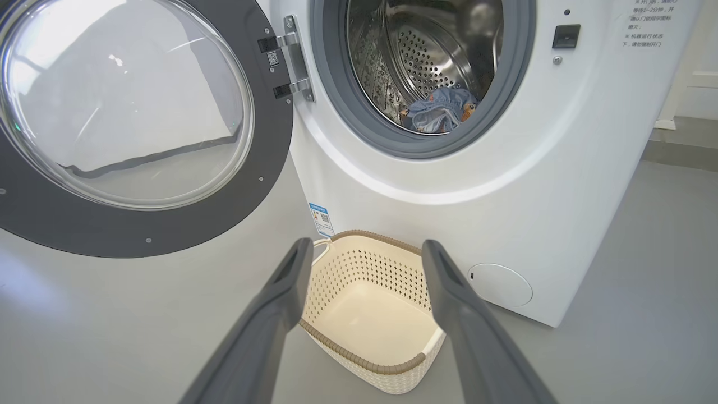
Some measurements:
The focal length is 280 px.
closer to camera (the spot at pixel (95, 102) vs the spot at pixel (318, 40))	The spot at pixel (95, 102).
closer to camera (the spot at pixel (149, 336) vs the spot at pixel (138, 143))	The spot at pixel (138, 143).
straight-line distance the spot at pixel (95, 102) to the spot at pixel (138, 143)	62 millimetres.
